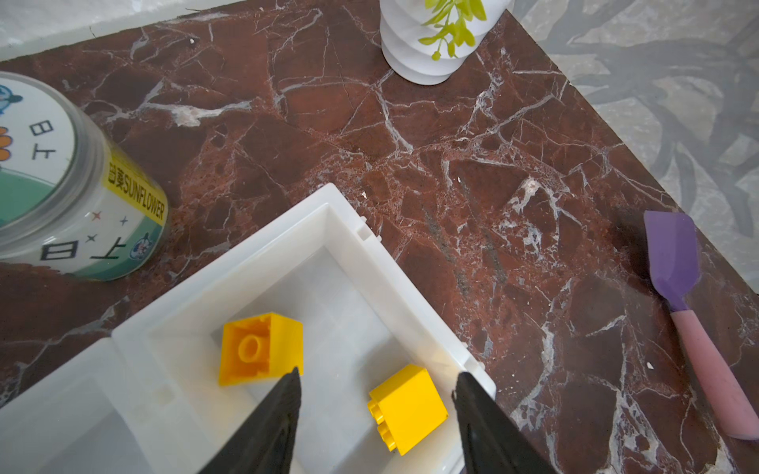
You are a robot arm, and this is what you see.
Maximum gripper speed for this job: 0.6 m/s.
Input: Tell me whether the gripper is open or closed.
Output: The gripper is open.
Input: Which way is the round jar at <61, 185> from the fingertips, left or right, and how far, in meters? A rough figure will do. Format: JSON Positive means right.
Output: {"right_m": -0.14}
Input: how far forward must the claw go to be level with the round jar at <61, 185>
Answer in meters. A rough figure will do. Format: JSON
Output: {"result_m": 0.06}
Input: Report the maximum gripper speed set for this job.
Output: The maximum gripper speed is 0.6 m/s.
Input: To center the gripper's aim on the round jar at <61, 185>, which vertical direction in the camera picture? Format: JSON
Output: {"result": "up"}
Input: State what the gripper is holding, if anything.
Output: The gripper isn't holding anything.
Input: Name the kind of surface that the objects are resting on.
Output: Dark reddish-brown marble-patterned surface
